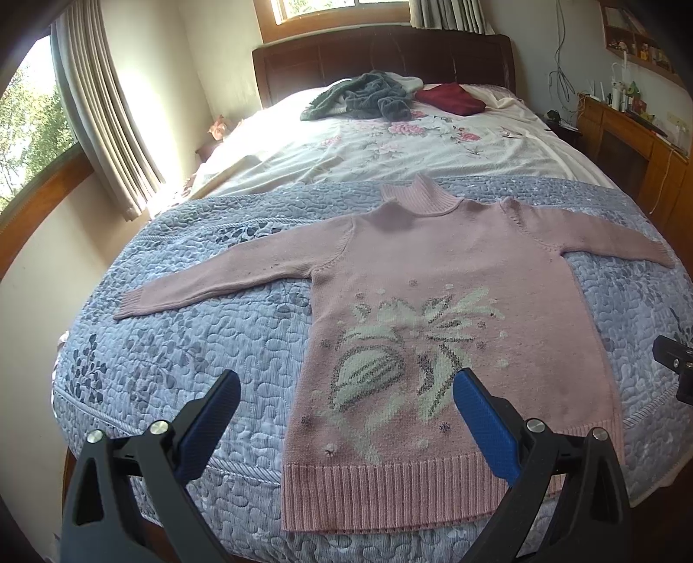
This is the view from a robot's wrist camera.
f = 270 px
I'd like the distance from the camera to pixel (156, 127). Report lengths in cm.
109.1 cm, roughly.
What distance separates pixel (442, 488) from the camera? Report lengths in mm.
Roughly 209 mm from the viewpoint.
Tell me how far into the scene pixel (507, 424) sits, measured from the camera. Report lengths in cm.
Looks like 7.0 cm.
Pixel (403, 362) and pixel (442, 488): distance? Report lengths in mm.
Straight line: 159 mm.
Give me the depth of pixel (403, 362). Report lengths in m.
Roughly 0.310 m.
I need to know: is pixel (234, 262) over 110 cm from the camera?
no
